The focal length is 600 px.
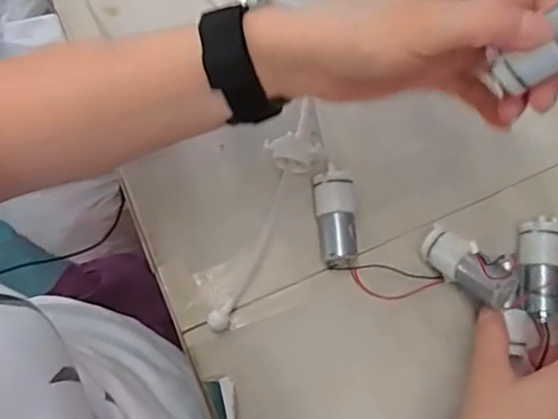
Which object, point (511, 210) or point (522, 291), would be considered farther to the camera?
point (511, 210)

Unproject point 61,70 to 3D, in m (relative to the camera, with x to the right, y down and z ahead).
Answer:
(-0.117, -0.075, 0.322)

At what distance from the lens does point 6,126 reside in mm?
331

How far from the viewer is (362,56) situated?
27.5 centimetres

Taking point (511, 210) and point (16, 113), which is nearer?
point (16, 113)

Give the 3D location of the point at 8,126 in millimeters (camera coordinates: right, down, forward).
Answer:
(-149, -46, 331)

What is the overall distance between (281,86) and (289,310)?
0.16 m

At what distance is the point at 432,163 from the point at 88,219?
63.8 cm

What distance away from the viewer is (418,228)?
41.2 cm

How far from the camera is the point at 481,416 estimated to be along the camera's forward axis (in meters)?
0.31

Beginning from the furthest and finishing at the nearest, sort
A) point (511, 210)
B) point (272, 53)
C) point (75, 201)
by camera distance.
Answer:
point (75, 201), point (511, 210), point (272, 53)

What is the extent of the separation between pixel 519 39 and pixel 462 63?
0.152ft

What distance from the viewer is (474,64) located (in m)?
0.30

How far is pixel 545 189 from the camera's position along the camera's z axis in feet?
1.35

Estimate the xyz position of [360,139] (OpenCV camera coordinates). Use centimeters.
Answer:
(5.8, -5.0, 42.5)

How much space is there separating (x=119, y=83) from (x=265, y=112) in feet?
0.26

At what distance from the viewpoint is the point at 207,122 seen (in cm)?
32.4

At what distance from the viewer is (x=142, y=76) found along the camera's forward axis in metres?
0.31

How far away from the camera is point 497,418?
0.31 m

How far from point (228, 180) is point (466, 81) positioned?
0.613 ft

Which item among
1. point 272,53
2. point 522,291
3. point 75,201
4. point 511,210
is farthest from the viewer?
point 75,201

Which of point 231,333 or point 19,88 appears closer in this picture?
point 19,88
